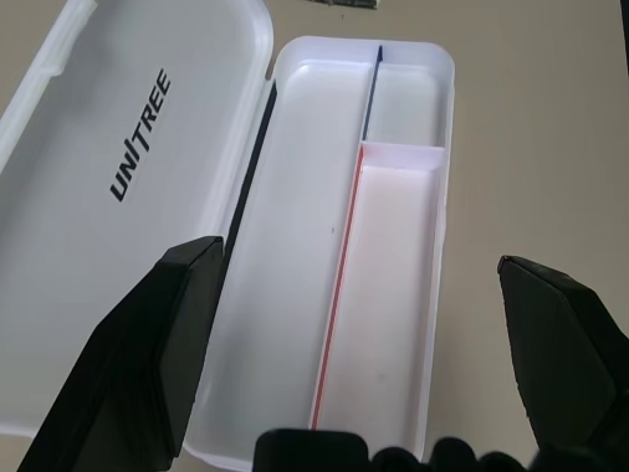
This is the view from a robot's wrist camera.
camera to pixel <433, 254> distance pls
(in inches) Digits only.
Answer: 7.7
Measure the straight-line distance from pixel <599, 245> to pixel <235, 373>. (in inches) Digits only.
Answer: 5.9
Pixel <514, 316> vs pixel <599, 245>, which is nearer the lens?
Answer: pixel <514, 316>
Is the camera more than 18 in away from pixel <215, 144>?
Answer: No.
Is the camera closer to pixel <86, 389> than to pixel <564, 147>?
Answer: Yes.
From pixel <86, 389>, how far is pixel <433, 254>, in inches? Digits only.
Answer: 5.8
